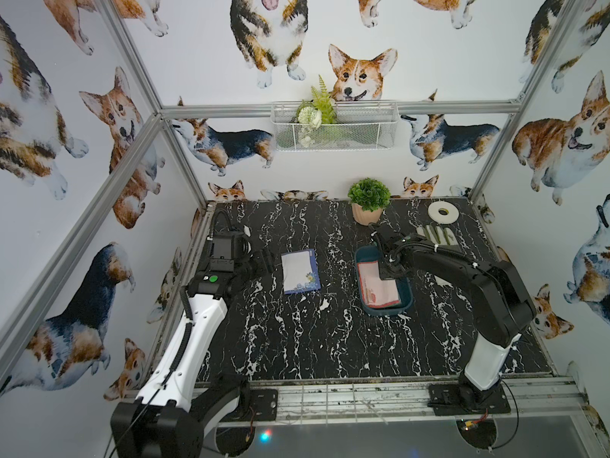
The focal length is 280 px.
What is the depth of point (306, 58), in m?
0.843
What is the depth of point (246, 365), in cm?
81.9
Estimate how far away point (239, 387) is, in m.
0.652
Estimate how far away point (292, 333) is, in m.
0.878
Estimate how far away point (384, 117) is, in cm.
95.8
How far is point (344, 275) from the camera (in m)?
1.005
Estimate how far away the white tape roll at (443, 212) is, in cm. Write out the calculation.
Real size: about 12.8 cm
Endpoints: (427, 212), (459, 212)
Size in pixels = 459 - 427 = 32 px
Distance from the camera = focal length * real size / size in pixels = 280 * 12.8 / 32 = 112.0 cm
